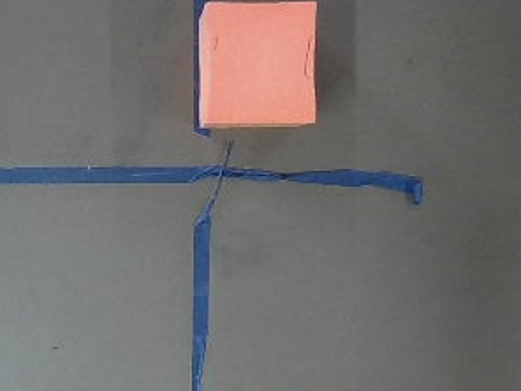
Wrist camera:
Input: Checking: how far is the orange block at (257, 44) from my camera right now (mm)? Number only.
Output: 432
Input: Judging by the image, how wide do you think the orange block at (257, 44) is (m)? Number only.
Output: 0.059
